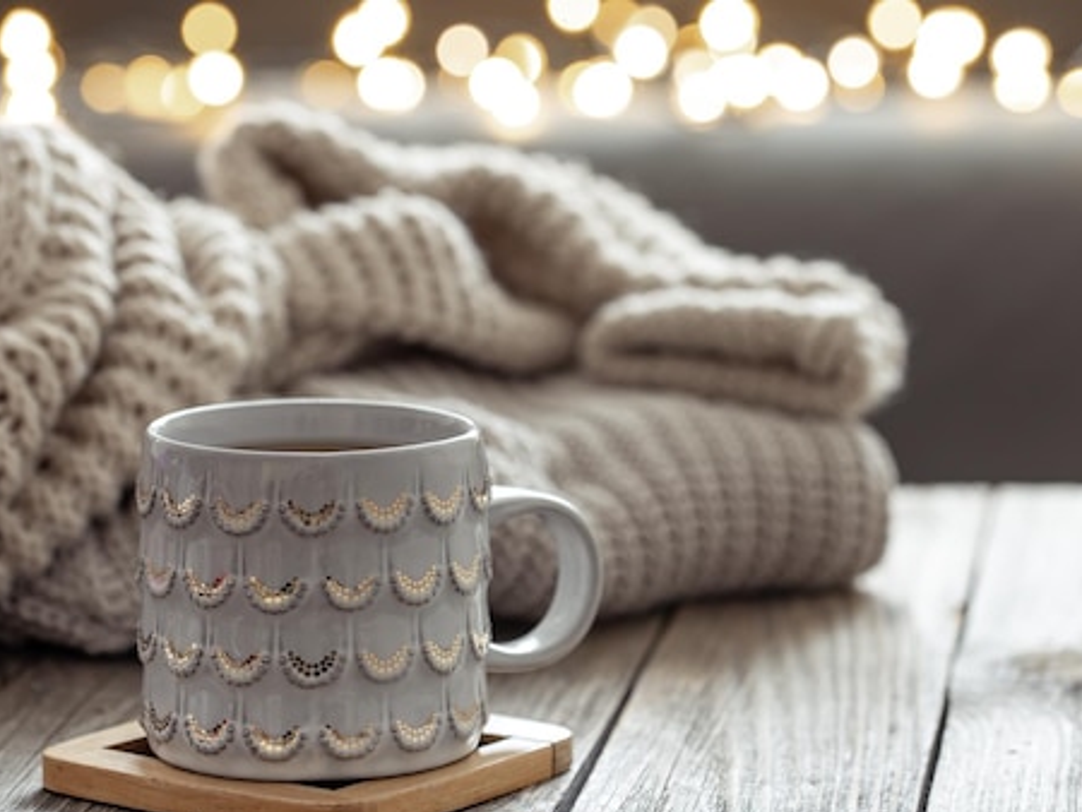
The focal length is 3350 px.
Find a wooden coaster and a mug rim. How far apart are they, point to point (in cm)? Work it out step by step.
Wooden coaster: at (306, 803), depth ≈ 80.1 cm
Mug rim: at (308, 404), depth ≈ 86.6 cm
Difference across the image ≈ 9.6 cm
Depth difference = 86.6 - 80.1 = 6.5 cm
Straight-line distance = √(difference across the image² + depth difference²) = √(9.6² + 6.5²) = 11.6 cm
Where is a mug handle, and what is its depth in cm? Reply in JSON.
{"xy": [566, 589], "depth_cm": 89.2}
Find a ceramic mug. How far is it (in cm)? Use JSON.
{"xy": [333, 587], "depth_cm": 81.6}
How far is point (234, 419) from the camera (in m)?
0.860
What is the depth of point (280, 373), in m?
1.066
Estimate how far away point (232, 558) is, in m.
0.818
